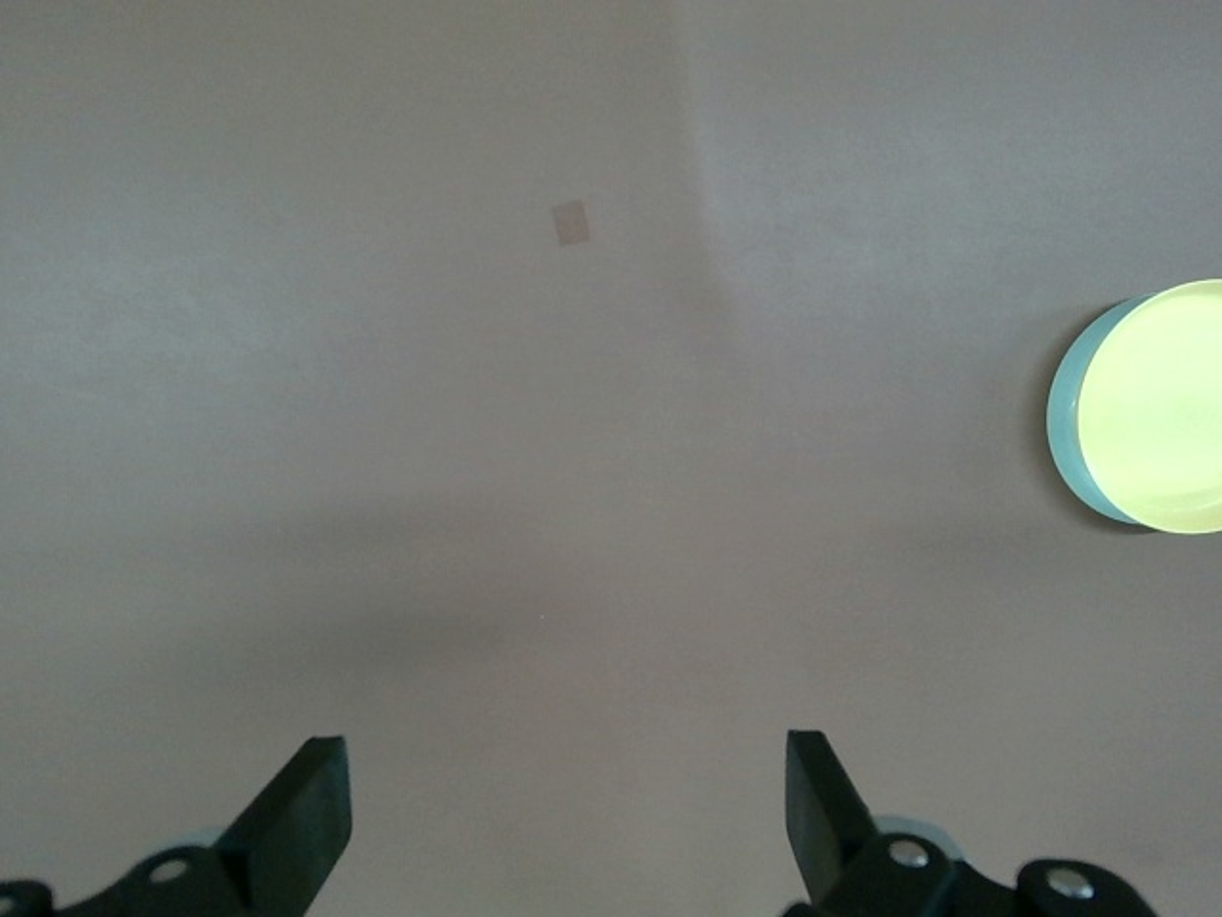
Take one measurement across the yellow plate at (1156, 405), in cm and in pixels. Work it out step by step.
Physical span: about 16.6 cm
Opposite edges: (1133, 298), (1133, 524)
Span in pixels = 524 - 298 = 226 px
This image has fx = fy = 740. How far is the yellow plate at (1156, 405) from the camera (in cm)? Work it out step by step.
Depth = focal length * physical span / span in pixels = 740 * 16.6 / 226 = 54.4 cm
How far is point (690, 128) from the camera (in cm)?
54.0
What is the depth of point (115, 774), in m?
0.62
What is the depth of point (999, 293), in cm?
55.6
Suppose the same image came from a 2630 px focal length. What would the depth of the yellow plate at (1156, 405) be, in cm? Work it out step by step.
Depth = focal length * physical span / span in pixels = 2630 * 16.6 / 226 = 193.2 cm
